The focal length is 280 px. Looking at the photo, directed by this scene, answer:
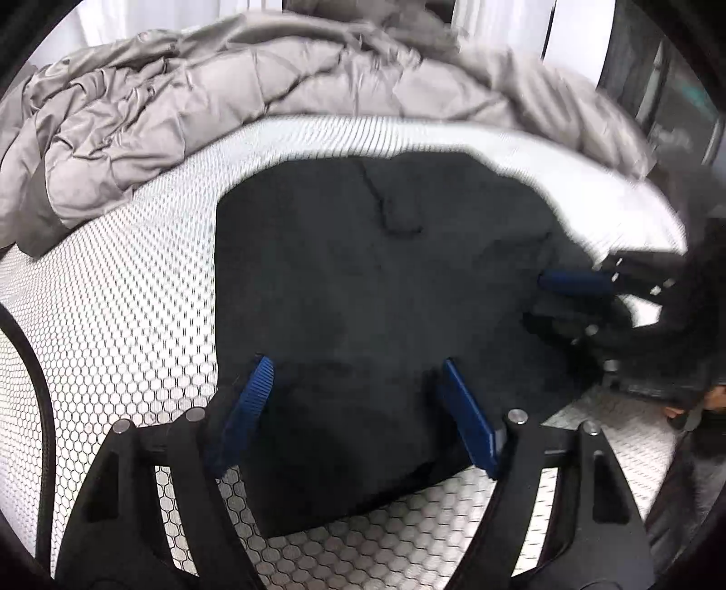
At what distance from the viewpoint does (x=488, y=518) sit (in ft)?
0.133

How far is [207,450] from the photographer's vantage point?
0.061 meters

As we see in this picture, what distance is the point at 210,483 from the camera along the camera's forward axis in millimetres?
50

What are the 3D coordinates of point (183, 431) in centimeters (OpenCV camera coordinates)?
(-5.1, 4.0, 6.5)

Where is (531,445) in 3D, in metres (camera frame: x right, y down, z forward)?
(0.050, 0.042, 0.060)

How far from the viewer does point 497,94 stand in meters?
0.486

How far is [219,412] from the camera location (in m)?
0.076

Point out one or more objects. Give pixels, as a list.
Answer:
- black pants (377, 291)
- crumpled grey duvet (182, 100)
- white honeycomb-patterned mattress (136, 291)

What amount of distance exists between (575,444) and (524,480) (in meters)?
0.027

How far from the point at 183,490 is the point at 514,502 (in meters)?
0.076

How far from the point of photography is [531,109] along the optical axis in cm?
45.6

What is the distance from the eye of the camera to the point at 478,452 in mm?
70

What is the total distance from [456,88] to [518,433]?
0.737m

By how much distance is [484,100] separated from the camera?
1.632ft
